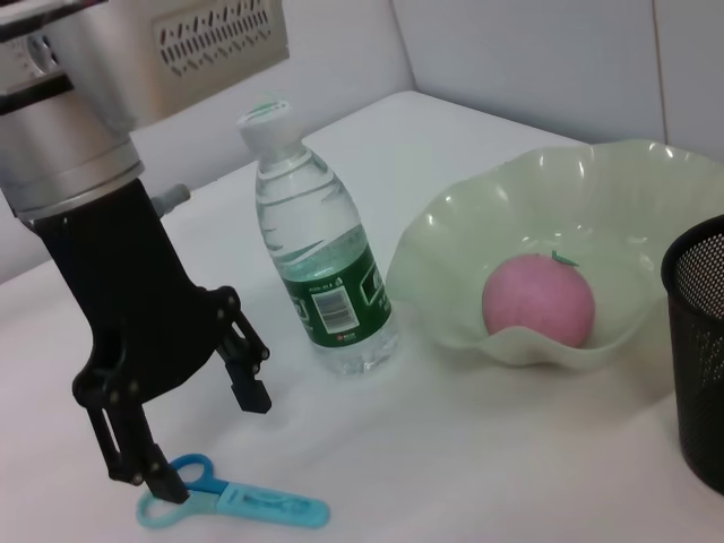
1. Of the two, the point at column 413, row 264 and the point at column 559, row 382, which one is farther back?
the point at column 413, row 264
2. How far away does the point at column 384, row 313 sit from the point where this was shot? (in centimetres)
43.7 centimetres
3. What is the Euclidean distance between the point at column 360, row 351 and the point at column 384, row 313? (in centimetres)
2.8 centimetres
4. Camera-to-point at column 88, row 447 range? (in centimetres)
47.5 centimetres
